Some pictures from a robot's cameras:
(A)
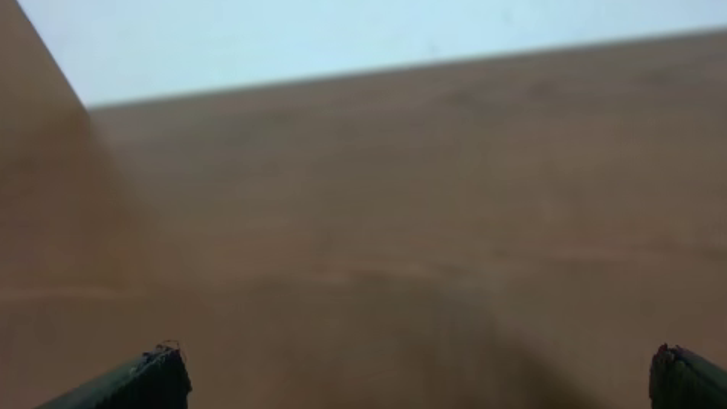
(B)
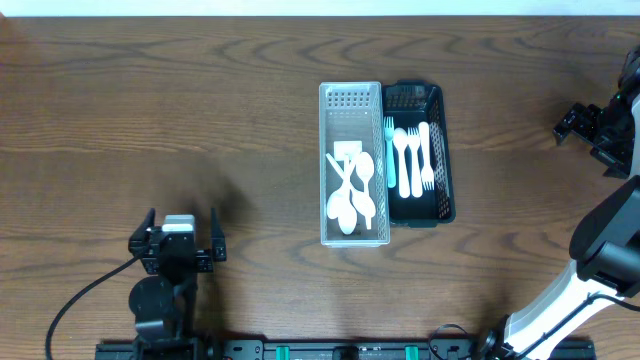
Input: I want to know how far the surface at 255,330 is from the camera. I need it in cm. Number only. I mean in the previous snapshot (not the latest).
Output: 33.3
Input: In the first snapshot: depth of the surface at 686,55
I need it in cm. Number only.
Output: 48.4
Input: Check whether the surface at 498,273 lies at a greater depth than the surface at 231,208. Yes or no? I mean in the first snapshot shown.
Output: No
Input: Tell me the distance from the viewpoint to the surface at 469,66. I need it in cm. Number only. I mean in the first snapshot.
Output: 57.8
